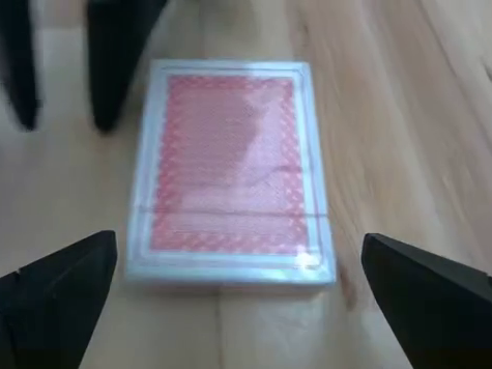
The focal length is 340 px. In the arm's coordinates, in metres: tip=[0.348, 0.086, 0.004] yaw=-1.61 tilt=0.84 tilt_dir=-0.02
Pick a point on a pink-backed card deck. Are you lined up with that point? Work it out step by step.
Pink-backed card deck: at (231, 170)
Spot straight below the gripper: (242, 245)
Gap right in the image ≈ -0.003 m
Gap up in the image ≈ 0.028 m
Image right, in the arm's axes = (cos(yaw), sin(yaw)) = (cos(-1.61), sin(-1.61)) = (-0.039, -0.999)
Image up, in the arm's axes = (-sin(yaw), cos(yaw)) = (0.999, -0.039)
Move = gap right × image right + gap up × image up = -0.003 × (-0.039, -0.999) + 0.028 × (0.999, -0.039) = (0.028, 0.002) m
Target = tip + move = (0.348, 0.086) + (0.028, 0.002) = (0.376, 0.088) m
Length of the move = √(0.028² + 0.002²) = 0.028 m
Lined up (within 0.02 m)? 0.028 ≥ 0.02, so no
